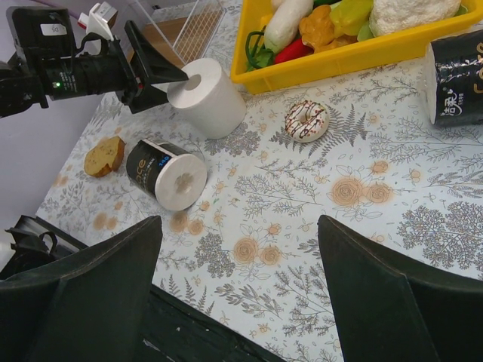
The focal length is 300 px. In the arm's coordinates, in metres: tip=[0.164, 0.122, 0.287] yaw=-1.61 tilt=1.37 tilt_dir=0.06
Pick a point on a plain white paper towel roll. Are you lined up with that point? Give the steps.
Plain white paper towel roll: at (207, 99)
Going straight down, the gripper lands at: (341, 289)
Gap right in the image: about -0.153 m
Gap up in the image: about 0.292 m
Image right, in the arm's axes = (cos(yaw), sin(yaw)) = (cos(-1.61), sin(-1.61)) = (-0.039, -0.999)
Image up, in the arm's axes = (-sin(yaw), cos(yaw)) = (0.999, -0.039)
Move = gap right * image right + gap up * image up = -0.153 * (-0.039, -0.999) + 0.292 * (0.999, -0.039) = (0.298, 0.141) m
Target = tip + move = (0.164, 0.122) + (0.298, 0.141) = (0.462, 0.263) m
Distance to move = sqrt(0.298^2 + 0.141^2) = 0.330 m
Lined up (within 0.02 m)? 0.330 >= 0.02, so no
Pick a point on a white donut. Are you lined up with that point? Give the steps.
White donut: at (307, 120)
Going straight down, the gripper lands at: (341, 289)
Gap right in the image: about -0.009 m
Gap up in the image: about 0.247 m
Image right, in the arm's axes = (cos(yaw), sin(yaw)) = (cos(-1.61), sin(-1.61)) = (-0.039, -0.999)
Image up, in the arm's axes = (-sin(yaw), cos(yaw)) = (0.999, -0.039)
Move = gap right * image right + gap up * image up = -0.009 * (-0.039, -0.999) + 0.247 * (0.999, -0.039) = (0.247, -0.001) m
Target = tip + move = (0.164, 0.122) + (0.247, -0.001) = (0.411, 0.121) m
Distance to move = sqrt(0.247^2 + (-0.001)^2) = 0.247 m
Lined up (within 0.02 m)? 0.247 >= 0.02, so no
